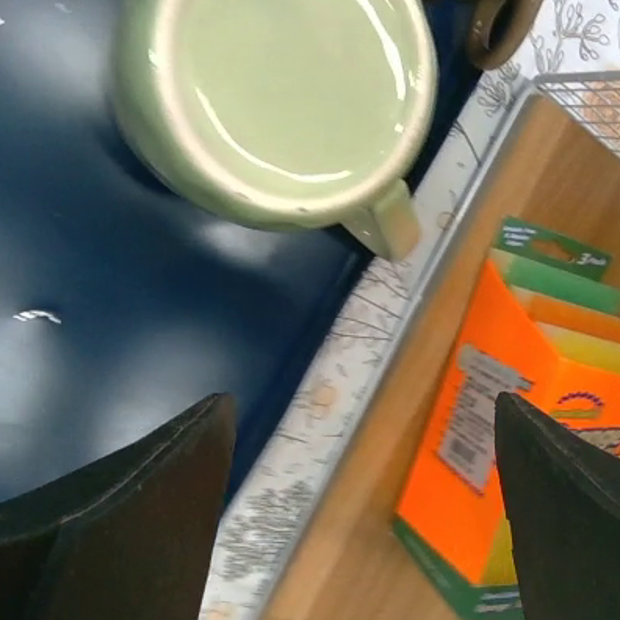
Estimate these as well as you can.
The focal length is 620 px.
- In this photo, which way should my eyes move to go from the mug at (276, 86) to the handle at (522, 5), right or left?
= right
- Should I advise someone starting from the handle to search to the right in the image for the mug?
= no
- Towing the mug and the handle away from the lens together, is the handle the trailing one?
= no
